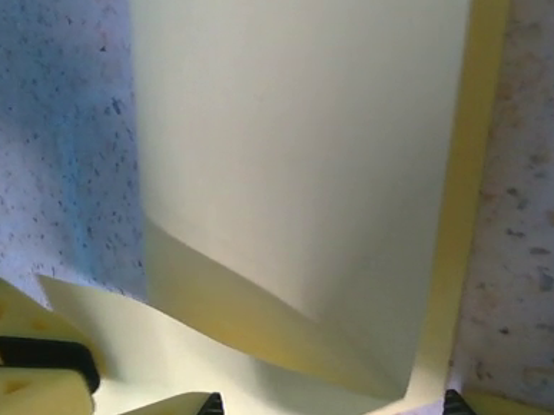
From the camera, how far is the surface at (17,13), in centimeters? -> 20.0 cm
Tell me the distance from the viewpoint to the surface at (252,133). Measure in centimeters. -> 11.6 cm
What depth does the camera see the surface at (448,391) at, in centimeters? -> 8.7 cm
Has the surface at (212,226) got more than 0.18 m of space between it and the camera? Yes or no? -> no
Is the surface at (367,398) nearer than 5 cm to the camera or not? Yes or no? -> no
